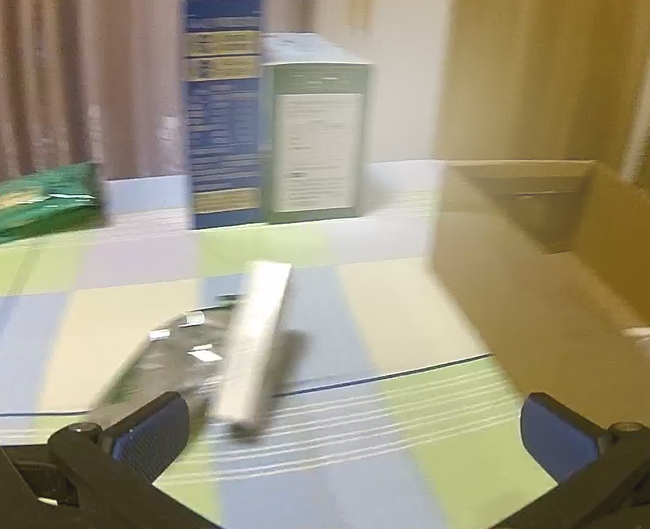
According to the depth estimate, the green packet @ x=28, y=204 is fifty-six centimetres from the camera.
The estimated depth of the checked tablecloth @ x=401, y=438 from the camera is thirty-seven centimetres.
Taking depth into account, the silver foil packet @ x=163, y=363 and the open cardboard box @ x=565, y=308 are twenty-nine centimetres apart.
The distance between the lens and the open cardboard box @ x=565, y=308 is thirty-three centimetres.
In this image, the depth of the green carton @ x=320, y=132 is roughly fifty-eight centimetres.
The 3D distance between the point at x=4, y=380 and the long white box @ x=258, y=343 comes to twenty-four centimetres.
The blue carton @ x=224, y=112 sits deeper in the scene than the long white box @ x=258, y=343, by eighteen centimetres.
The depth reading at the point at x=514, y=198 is fifty-three centimetres.
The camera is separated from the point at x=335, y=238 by sixty-one centimetres.
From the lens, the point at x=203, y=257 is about fifty-six centimetres away.
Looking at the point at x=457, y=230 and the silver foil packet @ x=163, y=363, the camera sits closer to the silver foil packet @ x=163, y=363.
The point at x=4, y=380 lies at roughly thirty-eight centimetres from the camera.
